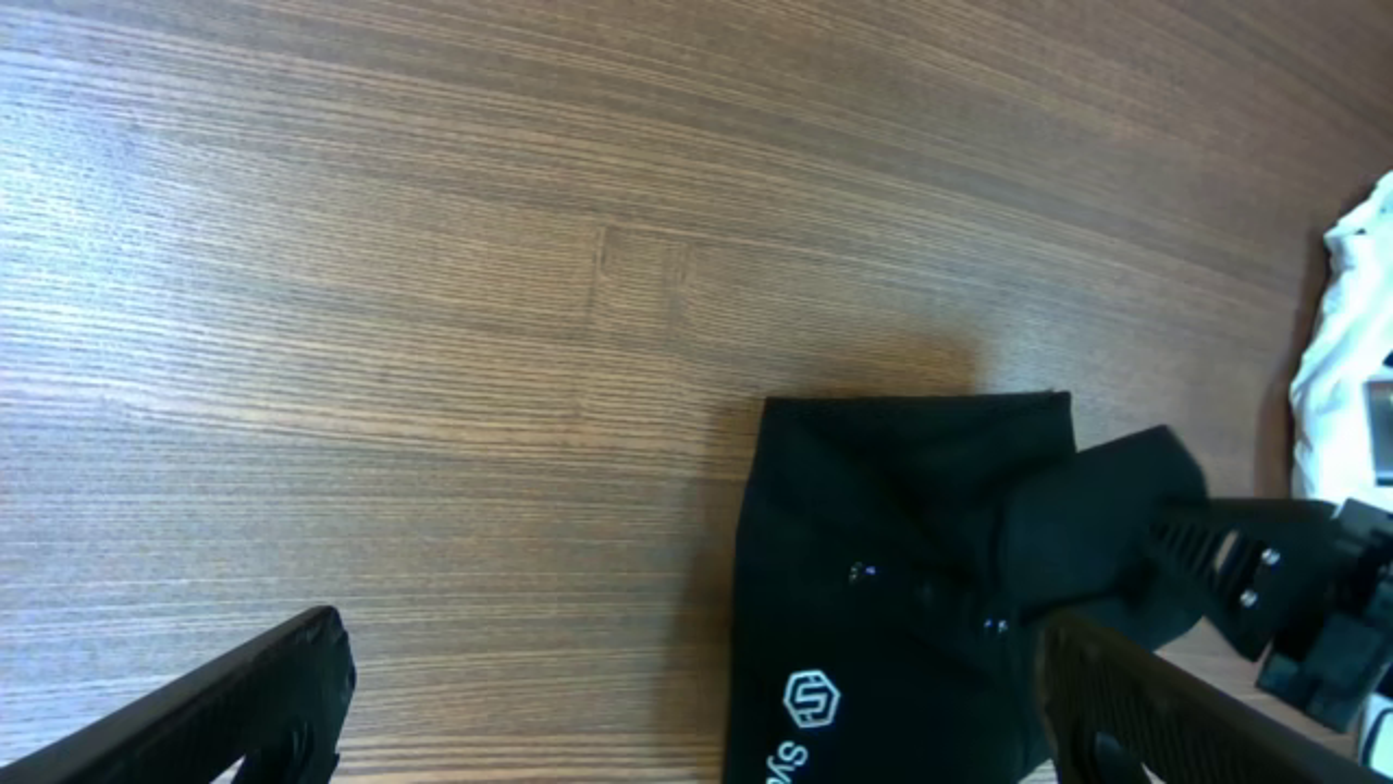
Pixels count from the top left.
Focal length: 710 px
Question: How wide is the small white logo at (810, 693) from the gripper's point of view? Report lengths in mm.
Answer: 24

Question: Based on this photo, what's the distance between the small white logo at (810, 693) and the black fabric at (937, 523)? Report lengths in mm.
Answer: 96

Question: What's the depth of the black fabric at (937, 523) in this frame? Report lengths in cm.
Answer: 32.8

